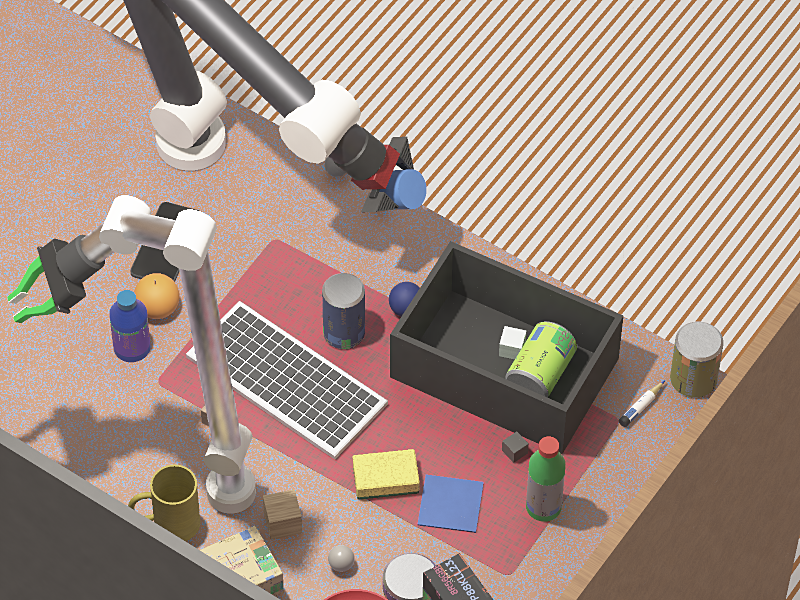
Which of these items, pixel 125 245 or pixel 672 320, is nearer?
pixel 125 245

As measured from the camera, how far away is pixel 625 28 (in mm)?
6252

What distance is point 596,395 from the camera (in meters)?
4.88

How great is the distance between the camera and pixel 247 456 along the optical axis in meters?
4.82

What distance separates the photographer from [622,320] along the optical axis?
483.5cm

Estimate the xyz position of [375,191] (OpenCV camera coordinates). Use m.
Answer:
(-0.038, -0.167, 4.843)

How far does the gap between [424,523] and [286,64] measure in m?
0.73

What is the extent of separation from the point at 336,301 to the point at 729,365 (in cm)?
119.3

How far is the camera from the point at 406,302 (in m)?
4.93

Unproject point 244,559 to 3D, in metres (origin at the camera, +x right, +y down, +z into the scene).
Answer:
(-0.230, 0.384, 4.647)

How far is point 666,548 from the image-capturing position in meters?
4.35

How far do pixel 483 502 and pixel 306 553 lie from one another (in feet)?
0.93

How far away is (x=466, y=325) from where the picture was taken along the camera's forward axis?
16.265ft

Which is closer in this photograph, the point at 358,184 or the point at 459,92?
the point at 358,184

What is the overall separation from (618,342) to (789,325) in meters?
0.58

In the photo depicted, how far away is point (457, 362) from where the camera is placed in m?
4.78

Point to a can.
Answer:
(543, 358)

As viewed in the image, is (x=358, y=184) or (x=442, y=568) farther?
(x=358, y=184)

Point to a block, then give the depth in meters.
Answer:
[515, 447], 4.797 meters
